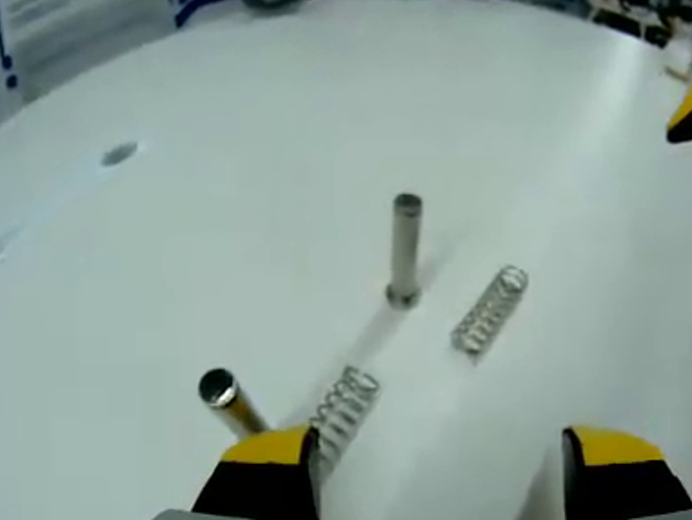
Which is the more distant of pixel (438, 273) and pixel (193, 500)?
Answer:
Pixel (438, 273)
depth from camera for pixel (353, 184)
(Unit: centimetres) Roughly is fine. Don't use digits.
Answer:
Twenty-six centimetres
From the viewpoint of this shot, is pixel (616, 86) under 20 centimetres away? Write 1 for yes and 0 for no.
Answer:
0
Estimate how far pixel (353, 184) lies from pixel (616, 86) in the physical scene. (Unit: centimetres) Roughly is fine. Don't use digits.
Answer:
Fifty centimetres
